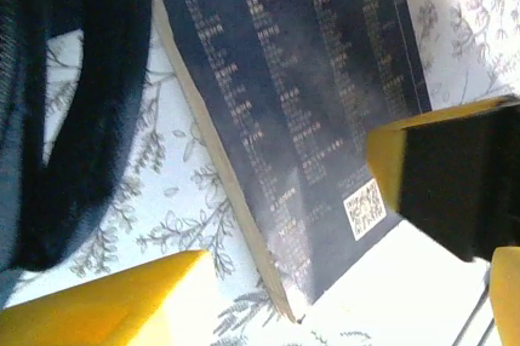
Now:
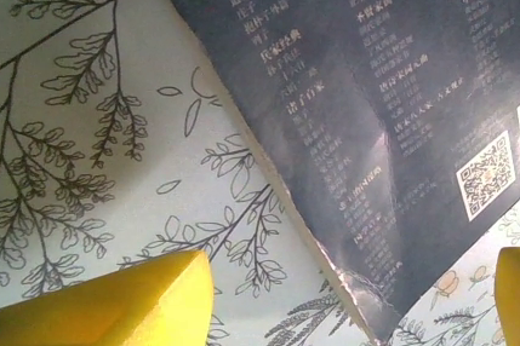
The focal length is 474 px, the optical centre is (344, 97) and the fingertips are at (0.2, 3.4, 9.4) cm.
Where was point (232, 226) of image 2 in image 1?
[204, 224]
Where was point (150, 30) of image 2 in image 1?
[174, 99]
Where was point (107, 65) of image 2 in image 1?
[150, 116]
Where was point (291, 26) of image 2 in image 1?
[246, 99]
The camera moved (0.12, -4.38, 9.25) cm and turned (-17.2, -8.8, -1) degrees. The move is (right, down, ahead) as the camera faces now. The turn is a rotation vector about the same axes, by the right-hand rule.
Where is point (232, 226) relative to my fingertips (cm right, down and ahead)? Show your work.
Match in image 1: (204, 224)
Lens distortion: small
With the camera's turn undone = (204, 224) rotated by (17.2, 8.8, 1) degrees = (283, 75)
Disparity in y = 75 - 226 = -151 px
Pixels from centre = 75 - 97 = -22 px
Depth = (focal length * move down - pixels from centre * move ahead) / disparity = (474 * (-4.38) - (-22) * 9.25) / (-151) = (-2076.12 - (-203.5)) / (-151) = -1872.62 / (-151) = 12.4 cm
Right of the camera = (x - centre x) * depth / focal length = (232 - 344) * 12.4 / 474 = -2.9 cm
Down from the camera = (y - centre y) * depth / focal length = (226 - 97) * 12.4 / 474 = 3.4 cm
From the fingertips = (right, down, depth) - fingertips = (-2.9, 3.4, 12.4) - (0.2, 3.4, 9.4) = (-3.1, 0.0, 3.0) cm
Would the fingertips close on that exact spot? no
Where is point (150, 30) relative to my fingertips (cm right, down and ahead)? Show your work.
Match in image 1: (174, 99)
Lens distortion: small
With the camera's turn undone = (174, 99) rotated by (17.2, 8.8, 1) degrees = (248, -47)
Disparity in x = 248 - 150 = 98 px
Pixels from centre = 248 - 344 = -96 px
Depth = (focal length * move right - pixels from centre * move ahead) / disparity = (474 * 0.12 - (-96) * 9.25) / 98 = (56.88 - (-888)) / 98 = 944.88 / 98 = 9.6 cm
Right of the camera = (x - centre x) * depth / focal length = (150 - 344) * 9.6 / 474 = -3.9 cm
Down from the camera = (y - centre y) * depth / focal length = (30 - 97) * 9.6 / 474 = -1.4 cm
From the fingertips = (right, down, depth) - fingertips = (-3.9, -1.4, 9.6) - (0.2, 3.4, 9.4) = (-4.1, -4.8, 0.2) cm
Would the fingertips close on that exact spot? no
